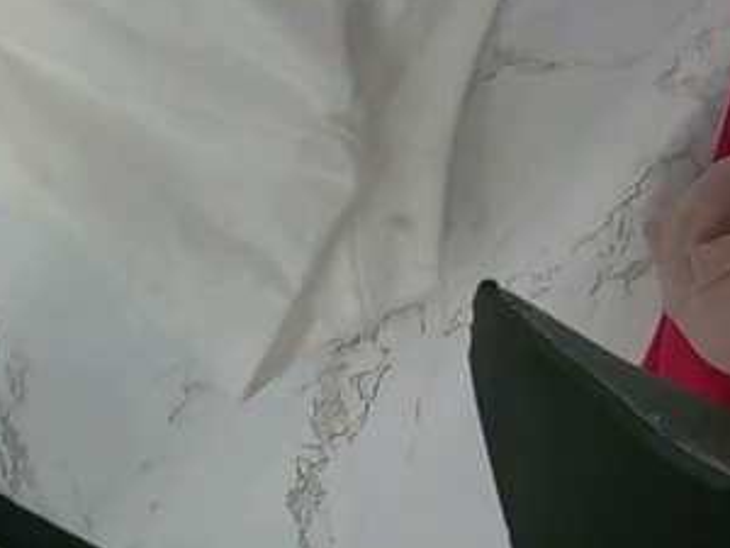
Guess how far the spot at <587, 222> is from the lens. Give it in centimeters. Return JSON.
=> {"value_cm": 26.4}
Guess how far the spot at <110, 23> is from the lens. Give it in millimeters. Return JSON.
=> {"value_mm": 239}
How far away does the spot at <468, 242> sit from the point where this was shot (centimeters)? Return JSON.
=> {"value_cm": 26.7}
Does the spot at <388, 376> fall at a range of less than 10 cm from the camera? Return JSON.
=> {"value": false}
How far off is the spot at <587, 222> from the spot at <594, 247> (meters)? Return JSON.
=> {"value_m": 0.007}
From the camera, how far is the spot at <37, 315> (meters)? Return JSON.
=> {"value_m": 0.277}
